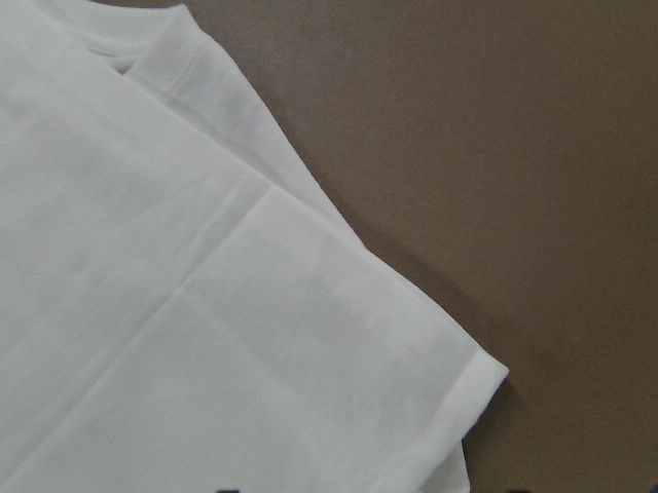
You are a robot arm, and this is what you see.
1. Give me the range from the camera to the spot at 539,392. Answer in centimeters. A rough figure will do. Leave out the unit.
18
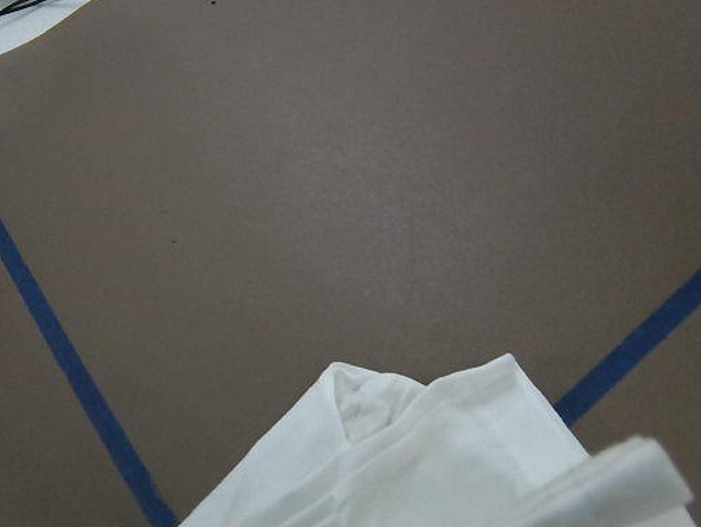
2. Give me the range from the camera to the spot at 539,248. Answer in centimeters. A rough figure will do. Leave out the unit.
28
